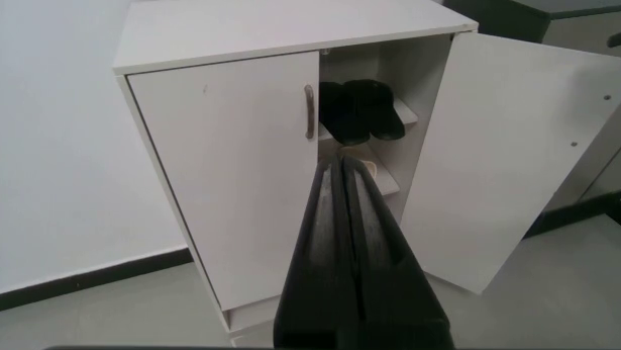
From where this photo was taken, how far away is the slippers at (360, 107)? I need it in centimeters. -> 73.7cm.
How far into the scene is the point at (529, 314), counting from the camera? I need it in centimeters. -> 108.2cm.
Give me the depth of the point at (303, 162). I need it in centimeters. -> 60.8cm.
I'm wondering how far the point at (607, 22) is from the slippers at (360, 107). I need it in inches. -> 19.3in.
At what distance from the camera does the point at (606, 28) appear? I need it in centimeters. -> 64.1cm.
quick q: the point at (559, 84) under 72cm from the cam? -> Yes.
